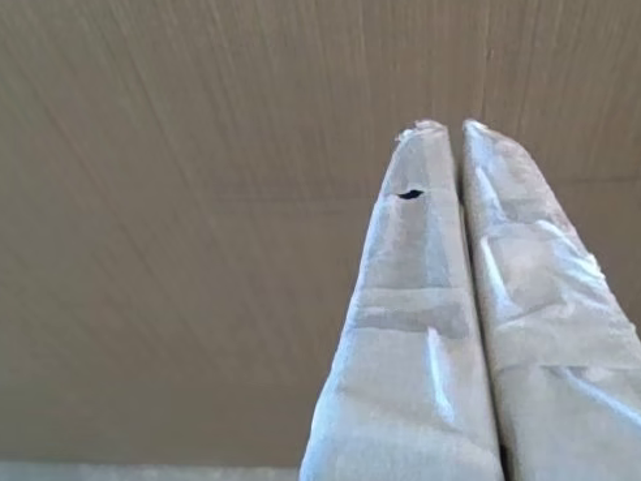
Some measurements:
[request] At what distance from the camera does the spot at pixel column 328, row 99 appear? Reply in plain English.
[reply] From the lens, the spot at pixel column 328, row 99 is about 11.1 in away.
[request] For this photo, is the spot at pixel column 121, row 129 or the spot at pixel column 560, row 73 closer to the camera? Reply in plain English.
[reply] Of the spot at pixel column 121, row 129 and the spot at pixel column 560, row 73, the lower depth value goes to the spot at pixel column 560, row 73.
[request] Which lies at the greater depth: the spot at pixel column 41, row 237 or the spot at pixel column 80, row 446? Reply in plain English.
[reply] Of the spot at pixel column 41, row 237 and the spot at pixel column 80, row 446, the more distant from the viewpoint is the spot at pixel column 80, row 446.
